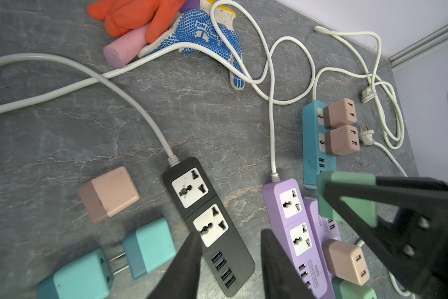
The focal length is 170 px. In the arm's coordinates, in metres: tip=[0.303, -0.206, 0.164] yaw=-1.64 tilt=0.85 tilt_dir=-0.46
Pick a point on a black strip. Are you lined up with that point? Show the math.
Black strip: pixel (207, 222)
Where the gripper would land, going straight down: (184, 220)
Error right in the image ≈ 0.028 m
Error up in the image ≈ -0.004 m
Image right, in the arm's axes = (cos(yaw), sin(yaw)) = (cos(-1.64), sin(-1.64)) = (-0.069, -0.998)
Image up, in the arm's axes = (-sin(yaw), cos(yaw)) = (0.998, -0.069)
Move = error right × image right + error up × image up = 0.028 × (-0.069, -0.998) + (-0.004) × (0.998, -0.069) = (-0.006, -0.028) m
Target = tip + move = (0.303, -0.206) + (-0.006, -0.028) = (0.297, -0.234) m
Distance to move = √((-0.006)² + (-0.028)²) = 0.029 m
Lined up (within 0.02 m)? 0.029 ≥ 0.02, so no
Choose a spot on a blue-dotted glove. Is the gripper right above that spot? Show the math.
Blue-dotted glove: pixel (205, 33)
Where the gripper would land, going straight down: (184, 220)
Error right in the image ≈ 0.016 m
Error up in the image ≈ 0.266 m
Image right, in the arm's axes = (cos(yaw), sin(yaw)) = (cos(-1.64), sin(-1.64)) = (-0.069, -0.998)
Image up, in the arm's axes = (-sin(yaw), cos(yaw)) = (0.998, -0.069)
Move = error right × image right + error up × image up = 0.016 × (-0.069, -0.998) + 0.266 × (0.998, -0.069) = (0.264, -0.034) m
Target = tip + move = (0.303, -0.206) + (0.264, -0.034) = (0.567, -0.240) m
Distance to move = √(0.264² + (-0.034)²) = 0.266 m
Lined up (within 0.02 m)? 0.266 ≥ 0.02, so no
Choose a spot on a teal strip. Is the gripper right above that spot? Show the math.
Teal strip: pixel (311, 151)
Where the gripper would land, going straight down: (184, 220)
Error right in the image ≈ 0.226 m
Error up in the image ≈ 0.101 m
Image right, in the arm's axes = (cos(yaw), sin(yaw)) = (cos(-1.64), sin(-1.64)) = (-0.069, -0.998)
Image up, in the arm's axes = (-sin(yaw), cos(yaw)) = (0.998, -0.069)
Move = error right × image right + error up × image up = 0.226 × (-0.069, -0.998) + 0.101 × (0.998, -0.069) = (0.085, -0.233) m
Target = tip + move = (0.303, -0.206) + (0.085, -0.233) = (0.388, -0.439) m
Distance to move = √(0.085² + (-0.233)²) = 0.248 m
Lined up (within 0.02 m)? 0.248 ≥ 0.02, so no
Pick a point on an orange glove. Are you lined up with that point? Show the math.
Orange glove: pixel (143, 12)
Where the gripper would land, going straight down: (184, 220)
Error right in the image ≈ -0.073 m
Error up in the image ≈ 0.244 m
Image right, in the arm's axes = (cos(yaw), sin(yaw)) = (cos(-1.64), sin(-1.64)) = (-0.069, -0.998)
Image up, in the arm's axes = (-sin(yaw), cos(yaw)) = (0.998, -0.069)
Move = error right × image right + error up × image up = -0.073 × (-0.069, -0.998) + 0.244 × (0.998, -0.069) = (0.249, 0.056) m
Target = tip + move = (0.303, -0.206) + (0.249, 0.056) = (0.552, -0.150) m
Distance to move = √(0.249² + 0.056²) = 0.255 m
Lined up (within 0.02 m)? 0.255 ≥ 0.02, so no
